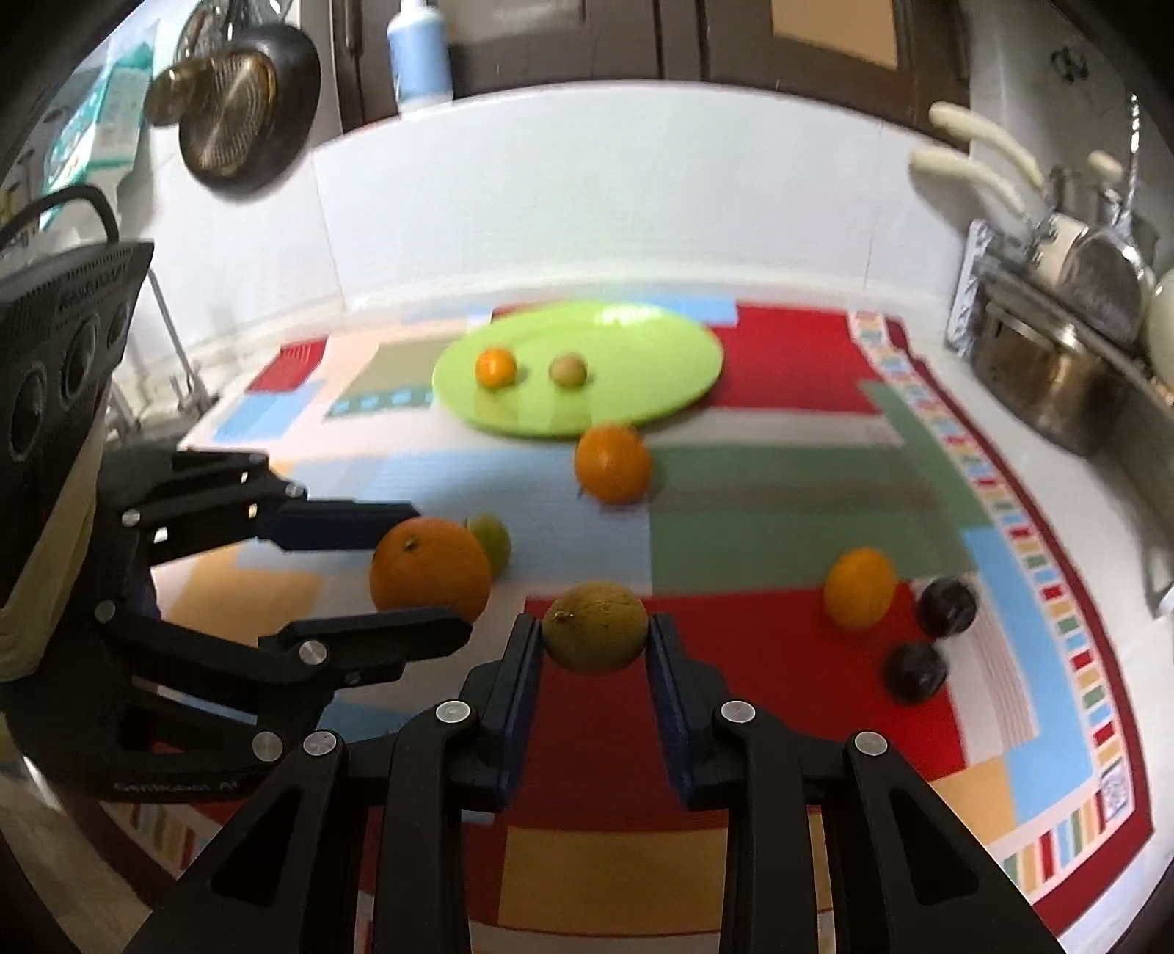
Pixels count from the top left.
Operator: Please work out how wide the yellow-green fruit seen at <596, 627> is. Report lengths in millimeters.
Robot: Around 26 millimeters
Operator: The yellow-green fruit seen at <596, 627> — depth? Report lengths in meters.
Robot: Around 0.105 meters
